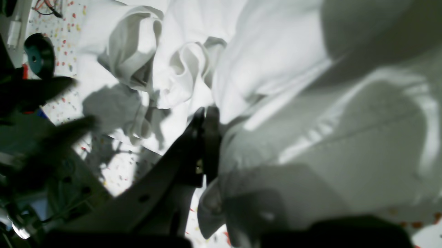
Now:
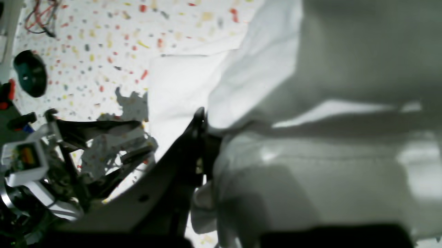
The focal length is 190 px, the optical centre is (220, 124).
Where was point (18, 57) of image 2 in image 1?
[28, 39]
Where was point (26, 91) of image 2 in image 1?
[37, 74]
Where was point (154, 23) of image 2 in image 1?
out of view
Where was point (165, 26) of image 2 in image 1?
out of view
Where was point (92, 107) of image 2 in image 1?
[93, 86]
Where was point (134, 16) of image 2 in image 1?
out of view
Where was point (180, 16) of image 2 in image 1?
out of view
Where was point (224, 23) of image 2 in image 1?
out of view
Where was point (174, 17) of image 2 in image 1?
out of view
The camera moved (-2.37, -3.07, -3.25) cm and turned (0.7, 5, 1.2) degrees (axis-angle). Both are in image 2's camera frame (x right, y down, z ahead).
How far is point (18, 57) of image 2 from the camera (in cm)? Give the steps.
In image 1: (28, 39)
Lens distortion: too large to triangulate
Depth by eye: about 47.2 cm
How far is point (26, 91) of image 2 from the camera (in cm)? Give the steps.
In image 1: (37, 74)
Lens distortion: small
With the camera's turn undone = (37, 74) rotated by (-0.7, -5, -1.2) degrees = (2, 76)
Parallax in x = 2 - 26 = -24 px
Pixels from centre = 2 - 220 = -218 px
Depth = (focal length * move right - pixels from centre * move ahead) / parallax = (190 * (-2.37) - (-218) * (-3.25)) / (-24) = (-450.3 - 708.5) / (-24) = -1158.8 / (-24) = 48.3 cm
